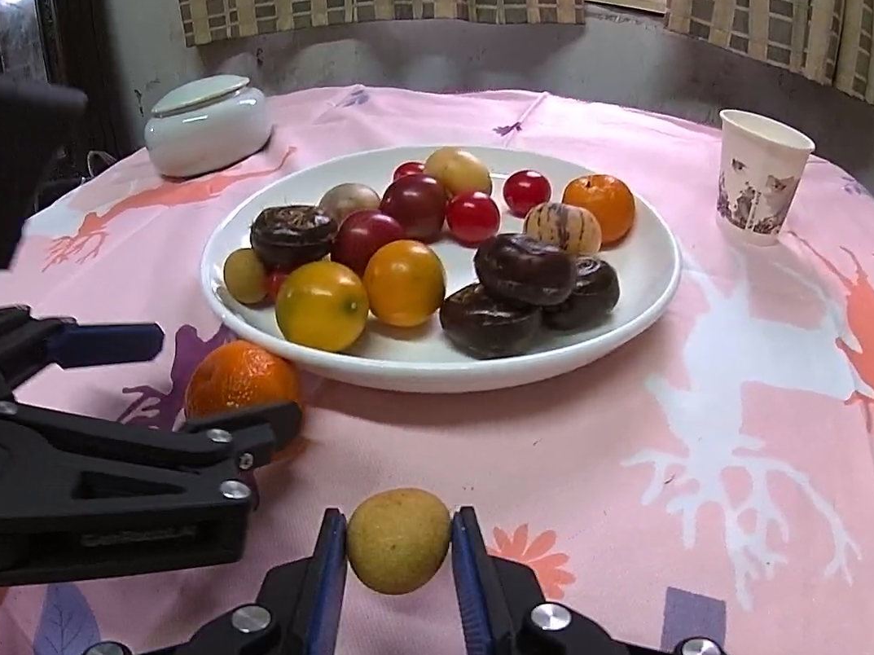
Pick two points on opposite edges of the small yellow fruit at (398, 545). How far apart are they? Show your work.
Actual span: about 2.7 cm
Edge pixels: (398, 488), (398, 595)
Span in the image = 595 - 488 = 107 px
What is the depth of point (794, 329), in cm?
21.3
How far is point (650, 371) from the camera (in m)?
0.207
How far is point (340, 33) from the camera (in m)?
0.901
